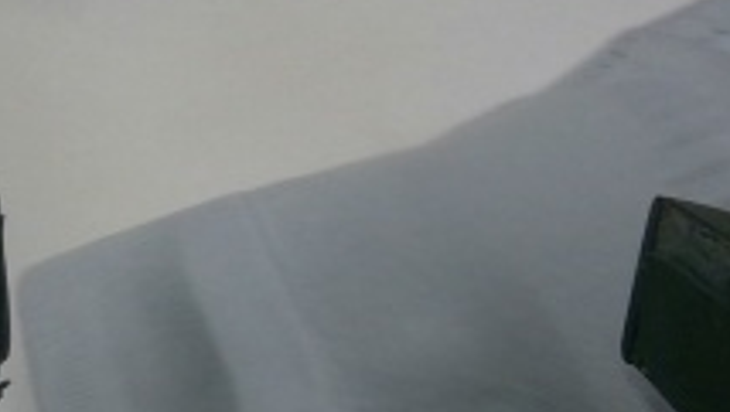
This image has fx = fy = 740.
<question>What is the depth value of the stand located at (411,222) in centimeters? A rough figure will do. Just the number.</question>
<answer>Not in the image</answer>
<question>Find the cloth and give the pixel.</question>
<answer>(472,349)</answer>
